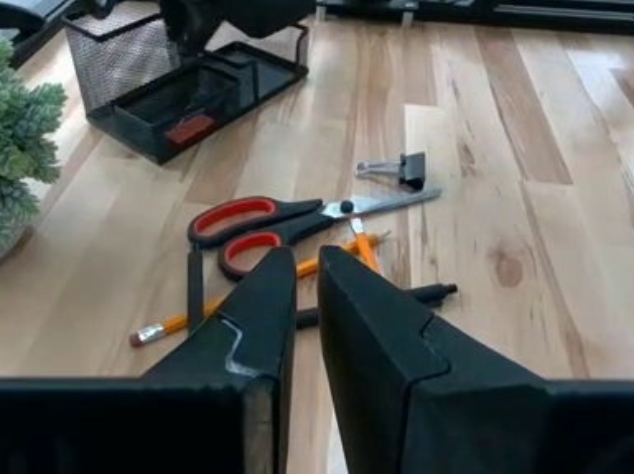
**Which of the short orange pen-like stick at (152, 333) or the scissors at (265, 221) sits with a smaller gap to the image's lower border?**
the short orange pen-like stick

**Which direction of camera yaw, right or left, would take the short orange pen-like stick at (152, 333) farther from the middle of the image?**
right

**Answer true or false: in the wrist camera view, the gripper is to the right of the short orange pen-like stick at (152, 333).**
true

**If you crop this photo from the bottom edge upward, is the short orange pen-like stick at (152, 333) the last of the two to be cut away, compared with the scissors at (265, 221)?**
no

